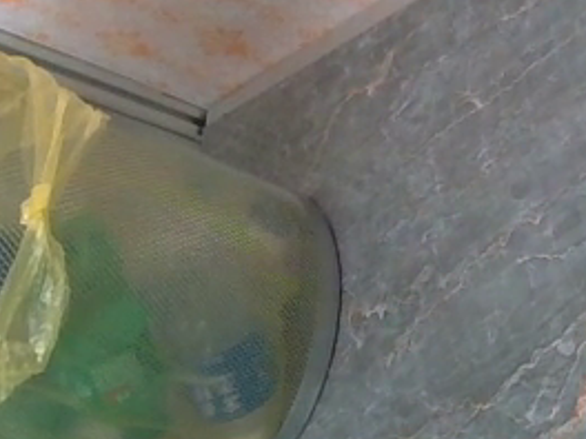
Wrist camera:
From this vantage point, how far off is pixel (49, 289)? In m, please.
Around 0.425 m
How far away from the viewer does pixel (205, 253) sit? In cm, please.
Around 51.9 cm
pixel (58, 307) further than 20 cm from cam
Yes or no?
Yes
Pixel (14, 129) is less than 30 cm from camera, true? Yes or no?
No
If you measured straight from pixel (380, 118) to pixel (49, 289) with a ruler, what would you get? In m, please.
Around 0.260 m
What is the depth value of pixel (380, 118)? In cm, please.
Around 58.6 cm
